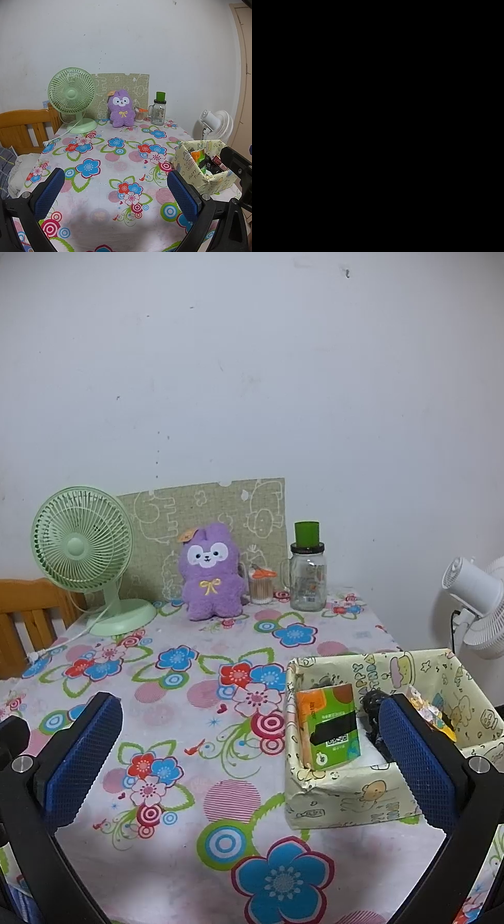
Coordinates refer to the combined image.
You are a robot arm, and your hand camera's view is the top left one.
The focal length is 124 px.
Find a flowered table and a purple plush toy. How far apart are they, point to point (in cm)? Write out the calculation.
Flowered table: pixel (106, 174), depth ≈ 37.0 cm
Purple plush toy: pixel (121, 109), depth ≈ 65.0 cm
Offset in the image plane ≈ 26.4 cm
Depth offset = 65.0 - 37.0 = 28.0 cm
Straight-line distance = √(offset in the image plane² + depth offset²) = √(26.4² + 28.0²) = 38.5 cm
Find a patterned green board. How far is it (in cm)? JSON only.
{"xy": [124, 84], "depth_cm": 70.6}
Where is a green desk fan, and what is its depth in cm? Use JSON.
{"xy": [72, 94], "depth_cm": 47.9}
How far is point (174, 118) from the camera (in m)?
0.835
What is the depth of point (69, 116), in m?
0.764
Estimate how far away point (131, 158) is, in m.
0.438
